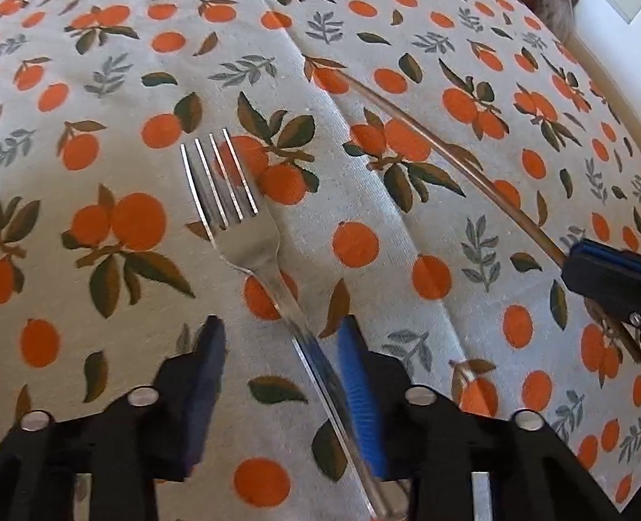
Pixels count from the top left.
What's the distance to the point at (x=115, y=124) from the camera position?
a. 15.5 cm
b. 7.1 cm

a

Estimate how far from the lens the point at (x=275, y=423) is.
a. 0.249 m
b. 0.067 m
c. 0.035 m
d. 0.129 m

d

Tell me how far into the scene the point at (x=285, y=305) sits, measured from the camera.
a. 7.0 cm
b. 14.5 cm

b

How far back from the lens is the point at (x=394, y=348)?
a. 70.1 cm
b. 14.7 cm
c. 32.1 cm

b

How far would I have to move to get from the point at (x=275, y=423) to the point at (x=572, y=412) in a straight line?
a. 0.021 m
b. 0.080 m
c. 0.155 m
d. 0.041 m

c

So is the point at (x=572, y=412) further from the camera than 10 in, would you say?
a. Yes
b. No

b

